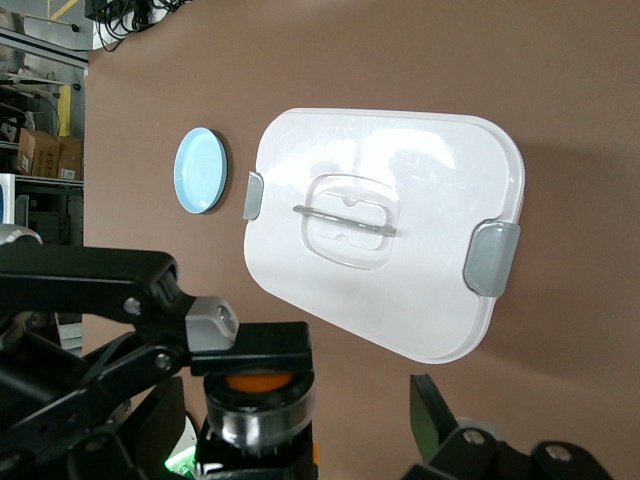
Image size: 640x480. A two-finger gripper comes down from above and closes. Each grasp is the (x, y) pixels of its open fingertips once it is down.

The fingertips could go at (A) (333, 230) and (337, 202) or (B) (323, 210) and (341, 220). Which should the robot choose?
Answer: A

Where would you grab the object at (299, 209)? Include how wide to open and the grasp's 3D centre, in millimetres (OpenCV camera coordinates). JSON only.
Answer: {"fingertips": [[330, 227], [334, 203]], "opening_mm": 27, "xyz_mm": [11, -29, 426]}

